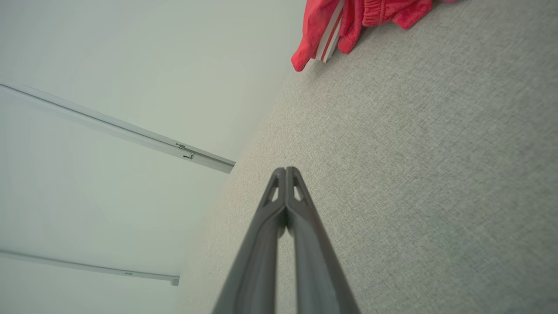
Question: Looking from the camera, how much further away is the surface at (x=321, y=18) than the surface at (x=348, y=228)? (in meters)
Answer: 0.063 m

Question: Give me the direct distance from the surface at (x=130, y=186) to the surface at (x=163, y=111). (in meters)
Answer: 0.385 m

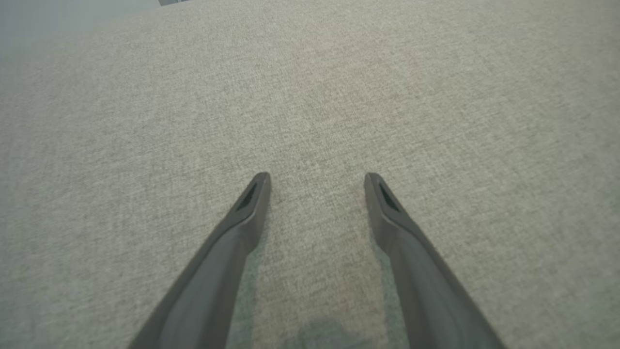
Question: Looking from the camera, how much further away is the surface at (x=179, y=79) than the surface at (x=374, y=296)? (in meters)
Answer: 0.061 m

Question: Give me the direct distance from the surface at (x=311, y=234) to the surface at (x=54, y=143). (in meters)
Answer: 0.151 m

